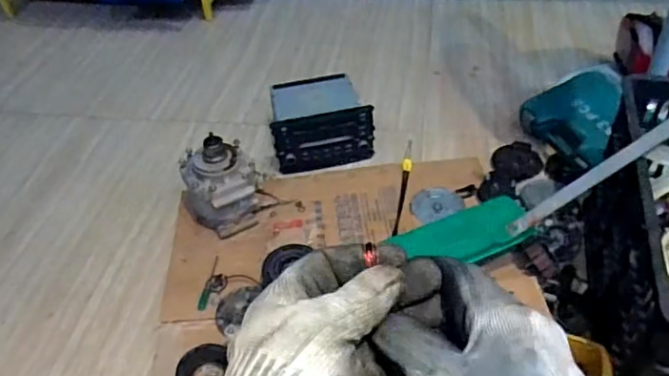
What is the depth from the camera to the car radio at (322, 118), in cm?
126.0
